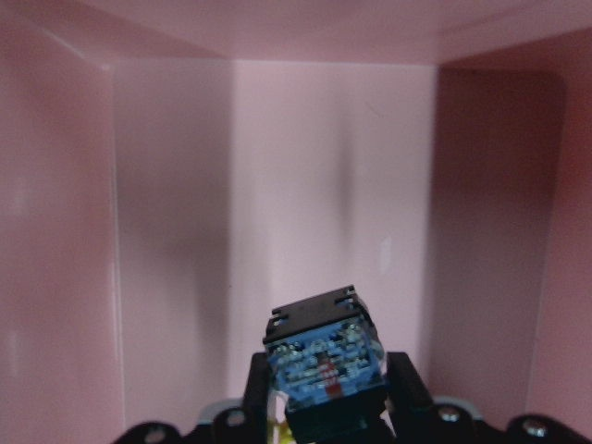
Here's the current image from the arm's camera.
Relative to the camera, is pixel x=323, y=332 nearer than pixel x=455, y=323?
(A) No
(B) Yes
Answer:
B
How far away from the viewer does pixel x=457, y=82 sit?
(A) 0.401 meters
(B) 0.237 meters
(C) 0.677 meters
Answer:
B
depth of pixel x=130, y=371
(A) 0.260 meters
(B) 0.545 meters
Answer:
A
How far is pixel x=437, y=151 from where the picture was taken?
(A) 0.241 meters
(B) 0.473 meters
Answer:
A
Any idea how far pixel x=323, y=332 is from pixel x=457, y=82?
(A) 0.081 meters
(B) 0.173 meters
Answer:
B
